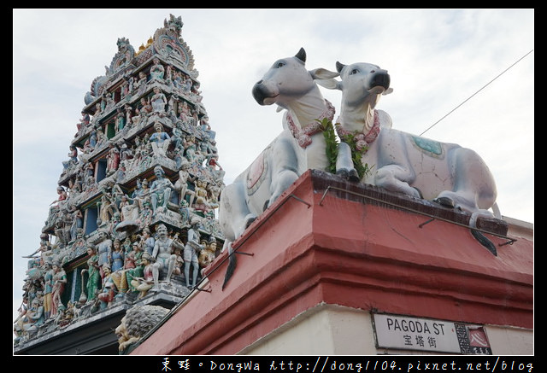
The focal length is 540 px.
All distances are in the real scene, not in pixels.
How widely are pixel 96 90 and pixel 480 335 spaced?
1841cm

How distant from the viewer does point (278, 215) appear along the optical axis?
4223 millimetres

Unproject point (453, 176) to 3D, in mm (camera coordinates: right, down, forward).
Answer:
(1621, -92, 4883)

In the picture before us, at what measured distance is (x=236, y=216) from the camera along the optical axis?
5262 millimetres

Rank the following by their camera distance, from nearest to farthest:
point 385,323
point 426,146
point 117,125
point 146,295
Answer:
point 385,323
point 426,146
point 146,295
point 117,125

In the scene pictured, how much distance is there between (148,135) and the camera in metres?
16.4

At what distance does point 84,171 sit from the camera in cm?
1797

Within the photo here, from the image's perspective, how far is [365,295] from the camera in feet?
11.6

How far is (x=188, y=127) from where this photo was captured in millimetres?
16594

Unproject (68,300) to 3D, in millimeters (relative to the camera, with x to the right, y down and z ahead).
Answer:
(-5809, 3250, 15383)

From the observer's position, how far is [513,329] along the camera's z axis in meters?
4.00

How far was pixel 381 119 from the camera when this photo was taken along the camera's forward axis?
5.44 meters

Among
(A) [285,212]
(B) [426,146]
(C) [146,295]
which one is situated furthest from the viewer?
(C) [146,295]

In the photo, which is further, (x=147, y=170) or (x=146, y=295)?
(x=147, y=170)

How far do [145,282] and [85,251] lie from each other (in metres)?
3.58

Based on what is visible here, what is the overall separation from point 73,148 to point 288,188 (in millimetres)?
17059

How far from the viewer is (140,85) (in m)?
17.8

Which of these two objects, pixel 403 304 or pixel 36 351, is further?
pixel 36 351

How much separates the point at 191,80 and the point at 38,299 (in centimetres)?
849

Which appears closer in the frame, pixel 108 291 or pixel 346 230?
pixel 346 230

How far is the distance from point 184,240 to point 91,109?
8.30 meters

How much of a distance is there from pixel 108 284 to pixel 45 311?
3524 millimetres

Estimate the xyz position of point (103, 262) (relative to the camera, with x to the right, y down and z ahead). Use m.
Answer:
(-4.46, 2.00, 14.26)
